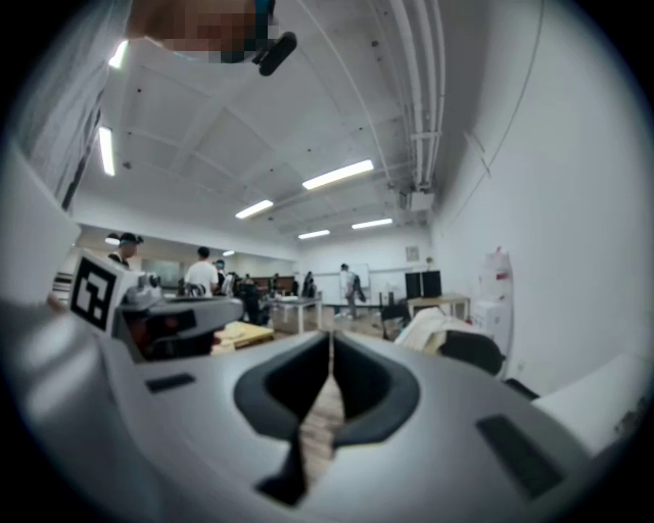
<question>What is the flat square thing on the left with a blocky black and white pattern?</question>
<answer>A fiducial marker</answer>
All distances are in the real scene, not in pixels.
<question>I want to know how far pixel (363,323) is from pixel (354,192). No need to be exact. Reply in plain English.</question>
<answer>That's roughly 3.6 m.</answer>
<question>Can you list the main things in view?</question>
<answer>Gripper, people, tables, black monitors, ceiling lights, pipes, pale cloth, black and white marker</answer>
<question>Who's farther from the camera here, the clothing @ (429,327) or pixel (200,190)? Reply in plain English.</question>
<answer>The more distant is pixel (200,190).</answer>
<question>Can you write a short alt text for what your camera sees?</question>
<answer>A fisheye view past a gripper into a white-walled room where several people stand among tables.</answer>
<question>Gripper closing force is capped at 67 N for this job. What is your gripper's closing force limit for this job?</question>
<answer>67 N</answer>
<question>Find the distance between pixel (200,190) and the clothing @ (429,327). No need to be exact. Reply in plain English.</question>
<answer>Around 5.4 m.</answer>
